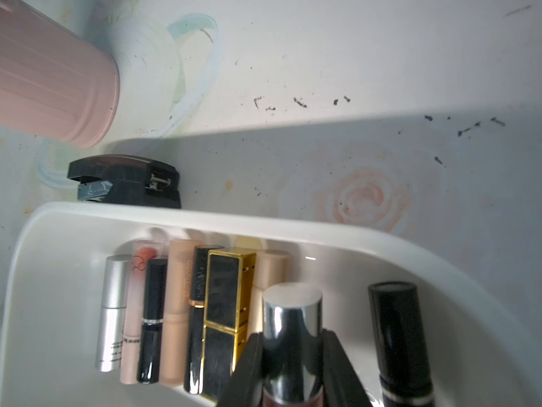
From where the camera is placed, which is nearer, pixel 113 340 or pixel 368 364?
pixel 368 364

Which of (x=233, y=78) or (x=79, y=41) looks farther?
(x=79, y=41)

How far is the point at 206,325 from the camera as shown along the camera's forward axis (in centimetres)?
11.7

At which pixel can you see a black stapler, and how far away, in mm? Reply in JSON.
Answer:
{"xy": [123, 180], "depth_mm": 171}

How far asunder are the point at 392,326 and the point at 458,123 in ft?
0.298

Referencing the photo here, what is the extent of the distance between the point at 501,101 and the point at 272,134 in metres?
0.113

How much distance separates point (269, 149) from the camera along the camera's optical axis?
0.148 m

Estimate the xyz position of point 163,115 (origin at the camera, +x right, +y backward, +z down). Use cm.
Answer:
(-8.8, -19.8, -6.8)

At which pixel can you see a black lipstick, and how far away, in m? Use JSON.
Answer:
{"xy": [394, 334], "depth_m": 0.087}

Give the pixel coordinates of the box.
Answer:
(205, 217)

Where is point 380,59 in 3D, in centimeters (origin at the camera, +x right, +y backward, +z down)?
(5.9, -12.2, -7.3)

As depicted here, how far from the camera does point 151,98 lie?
0.207 meters

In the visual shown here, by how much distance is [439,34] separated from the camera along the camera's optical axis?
0.360ft

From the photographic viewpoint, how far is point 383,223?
0.113 m

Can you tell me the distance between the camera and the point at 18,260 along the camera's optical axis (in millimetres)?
144

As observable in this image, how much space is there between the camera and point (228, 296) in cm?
11.2

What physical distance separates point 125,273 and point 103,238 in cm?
2.8

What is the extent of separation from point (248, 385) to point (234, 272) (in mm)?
51

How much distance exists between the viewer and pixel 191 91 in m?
0.186

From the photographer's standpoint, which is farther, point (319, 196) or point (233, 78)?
point (233, 78)
